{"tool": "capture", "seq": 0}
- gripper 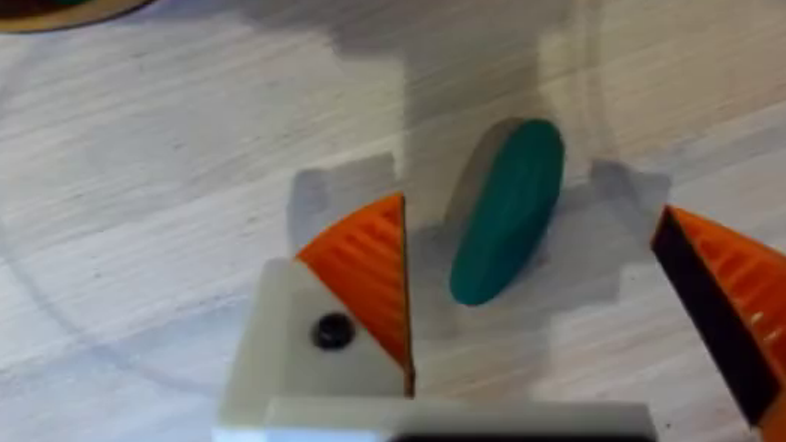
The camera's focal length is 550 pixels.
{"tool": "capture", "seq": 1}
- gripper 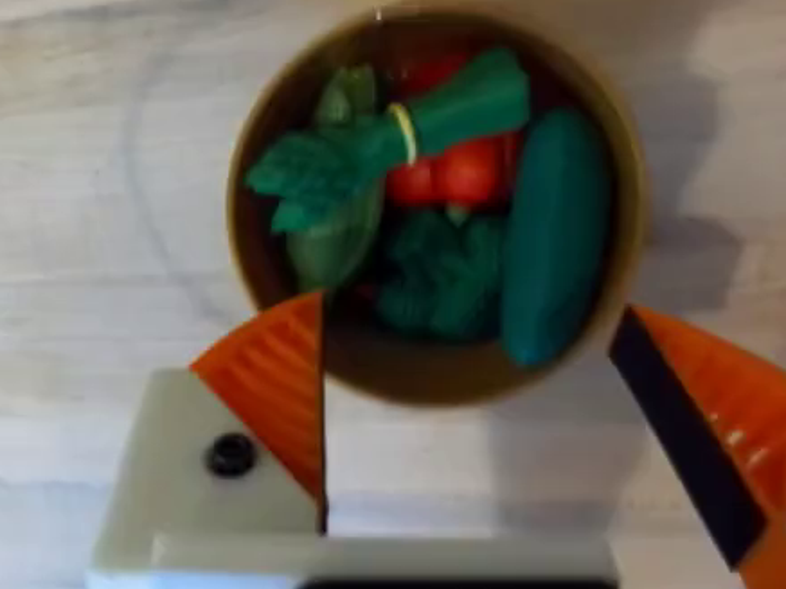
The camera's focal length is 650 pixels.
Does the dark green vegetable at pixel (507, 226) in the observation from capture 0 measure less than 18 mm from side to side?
No
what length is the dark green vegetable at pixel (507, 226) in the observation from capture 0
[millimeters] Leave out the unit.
88
